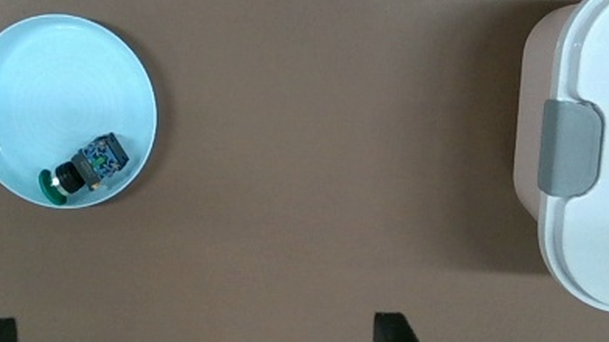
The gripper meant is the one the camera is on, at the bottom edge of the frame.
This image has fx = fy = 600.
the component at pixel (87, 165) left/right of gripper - Left
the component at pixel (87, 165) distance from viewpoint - 22.0 inches
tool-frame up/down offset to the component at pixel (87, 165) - Down by 1.4 inches
